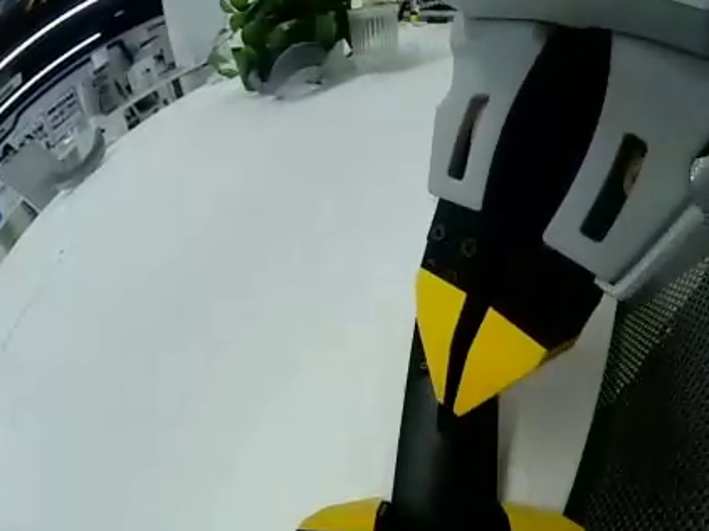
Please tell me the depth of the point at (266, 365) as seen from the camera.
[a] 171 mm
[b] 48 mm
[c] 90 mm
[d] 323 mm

a

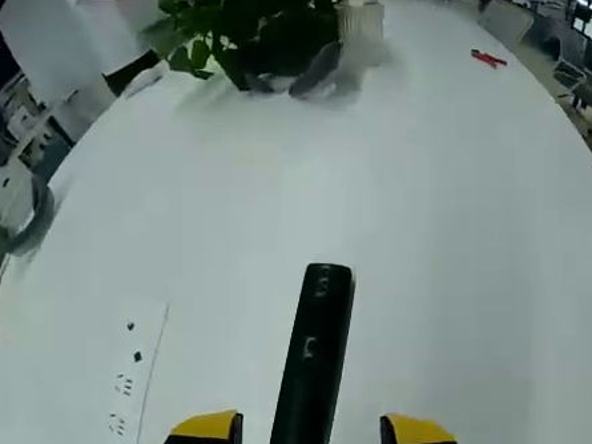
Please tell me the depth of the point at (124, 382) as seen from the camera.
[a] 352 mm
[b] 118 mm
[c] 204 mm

c

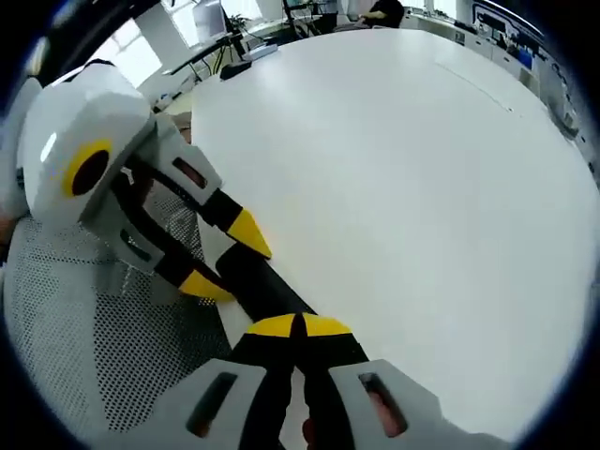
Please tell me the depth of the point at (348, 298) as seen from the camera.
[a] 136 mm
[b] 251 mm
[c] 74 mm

a

